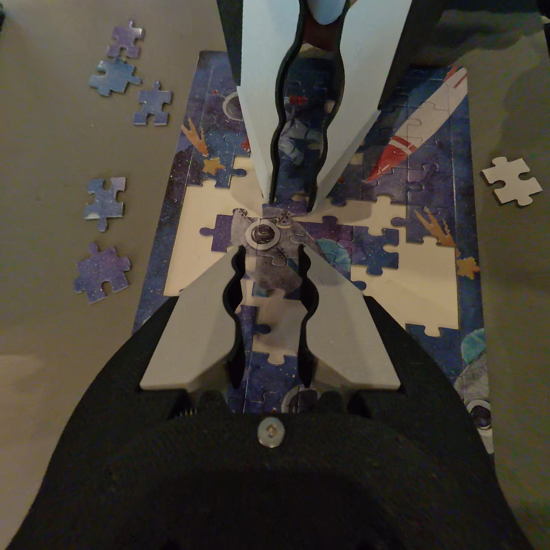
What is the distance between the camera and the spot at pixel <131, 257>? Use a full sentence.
The distance from the camera to the spot at pixel <131, 257> comes out to 15.7 centimetres.

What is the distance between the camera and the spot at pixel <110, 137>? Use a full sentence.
The distance from the camera to the spot at pixel <110, 137> comes out to 17.8 centimetres.

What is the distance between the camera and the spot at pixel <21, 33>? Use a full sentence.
The distance from the camera to the spot at pixel <21, 33> comes out to 20.3 centimetres.

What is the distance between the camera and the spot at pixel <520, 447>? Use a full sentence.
The distance from the camera to the spot at pixel <520, 447> comes out to 12.7 centimetres.

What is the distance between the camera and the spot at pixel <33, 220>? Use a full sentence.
The distance from the camera to the spot at pixel <33, 220> comes out to 16.4 centimetres.

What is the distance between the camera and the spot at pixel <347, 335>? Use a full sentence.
The distance from the camera to the spot at pixel <347, 335> comes out to 7.8 centimetres.

